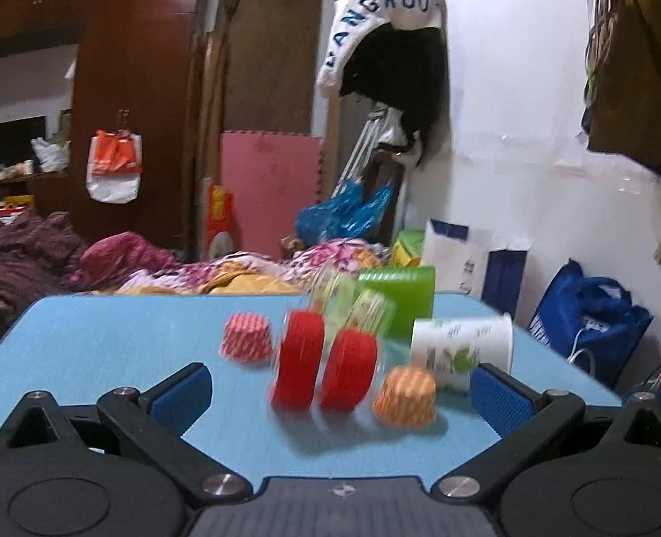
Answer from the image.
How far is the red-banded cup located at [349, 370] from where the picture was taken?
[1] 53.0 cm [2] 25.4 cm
2
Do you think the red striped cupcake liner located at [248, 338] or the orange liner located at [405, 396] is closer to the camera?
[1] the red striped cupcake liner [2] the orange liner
2
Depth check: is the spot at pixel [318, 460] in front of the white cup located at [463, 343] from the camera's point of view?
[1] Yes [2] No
1
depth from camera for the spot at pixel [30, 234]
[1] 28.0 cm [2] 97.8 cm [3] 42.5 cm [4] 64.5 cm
2
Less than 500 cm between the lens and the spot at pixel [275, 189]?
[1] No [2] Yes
2
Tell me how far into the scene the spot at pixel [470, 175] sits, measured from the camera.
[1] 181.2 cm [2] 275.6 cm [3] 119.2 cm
3
